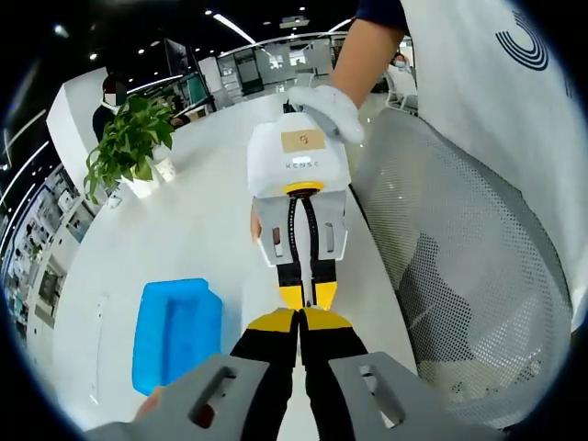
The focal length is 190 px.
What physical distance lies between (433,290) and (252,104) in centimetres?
148.3

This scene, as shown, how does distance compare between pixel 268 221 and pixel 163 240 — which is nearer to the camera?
pixel 268 221

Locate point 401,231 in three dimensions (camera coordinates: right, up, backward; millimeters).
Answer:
(147, -14, -245)

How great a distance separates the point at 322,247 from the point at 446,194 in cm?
16.6

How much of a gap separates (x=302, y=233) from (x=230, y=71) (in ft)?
20.107

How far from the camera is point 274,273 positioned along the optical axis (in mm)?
258

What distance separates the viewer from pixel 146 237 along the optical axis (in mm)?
373

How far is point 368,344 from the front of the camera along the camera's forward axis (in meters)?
0.170

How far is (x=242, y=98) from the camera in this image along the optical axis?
15.629ft

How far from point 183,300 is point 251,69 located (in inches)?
238.30

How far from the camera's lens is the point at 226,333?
0.674 ft

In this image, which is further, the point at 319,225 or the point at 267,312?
the point at 267,312

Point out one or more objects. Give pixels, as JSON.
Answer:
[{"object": "mesh chair", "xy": [450, 277]}]

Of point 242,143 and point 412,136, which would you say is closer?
point 412,136

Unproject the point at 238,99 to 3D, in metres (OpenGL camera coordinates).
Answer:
(-1.727, 3.637, -4.758)

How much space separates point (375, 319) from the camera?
18.8 cm

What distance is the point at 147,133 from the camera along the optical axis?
0.402m

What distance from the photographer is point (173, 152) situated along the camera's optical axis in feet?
2.714
